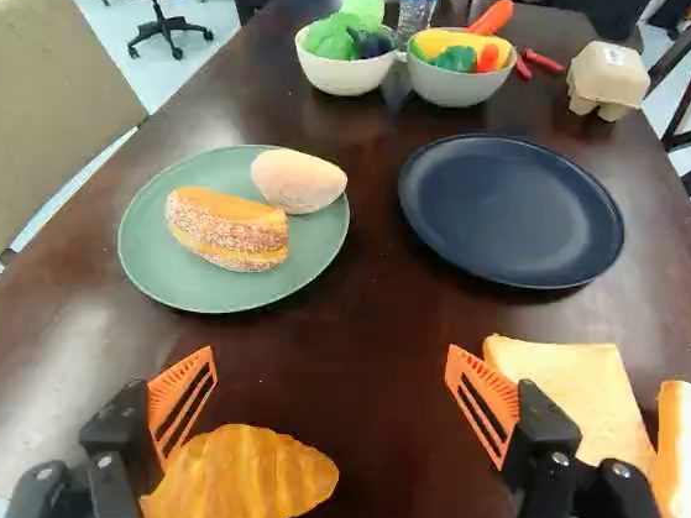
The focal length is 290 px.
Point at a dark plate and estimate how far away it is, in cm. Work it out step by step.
Location: (511, 215)
Edges: (400, 176), (622, 247)
Size in pixels = √((622 − 400)² + (247 − 176)²) = 233 px
Real size ≈ 25.8 cm
Distance from the camera = focal length × real size ÷ size in pixels = 290 × 25.8 ÷ 233 = 32.1 cm
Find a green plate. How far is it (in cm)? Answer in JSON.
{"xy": [152, 265], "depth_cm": 30.4}
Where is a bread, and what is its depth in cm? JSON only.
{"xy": [572, 388], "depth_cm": 23.5}
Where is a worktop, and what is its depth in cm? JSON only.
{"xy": [356, 333], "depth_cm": 28.0}
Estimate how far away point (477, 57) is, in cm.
44.9
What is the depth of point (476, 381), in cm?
14.5
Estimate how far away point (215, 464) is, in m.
0.19
